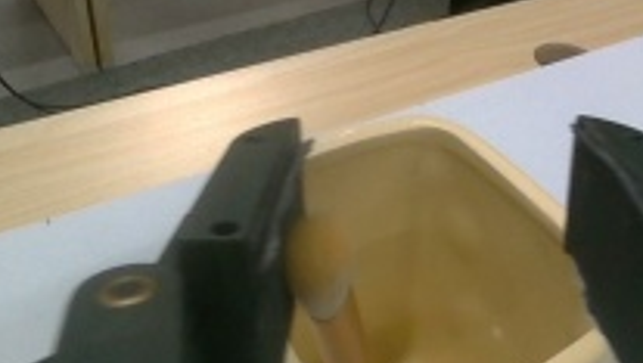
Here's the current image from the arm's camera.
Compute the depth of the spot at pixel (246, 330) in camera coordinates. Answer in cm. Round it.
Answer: 8 cm
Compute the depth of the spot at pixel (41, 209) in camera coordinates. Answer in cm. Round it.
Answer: 33 cm
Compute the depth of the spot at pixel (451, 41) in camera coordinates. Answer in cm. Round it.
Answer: 47 cm
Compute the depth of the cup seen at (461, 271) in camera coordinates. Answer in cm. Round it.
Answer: 20 cm
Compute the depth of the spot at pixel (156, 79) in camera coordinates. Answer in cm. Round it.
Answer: 150 cm
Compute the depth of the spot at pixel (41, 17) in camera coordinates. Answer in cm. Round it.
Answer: 147 cm
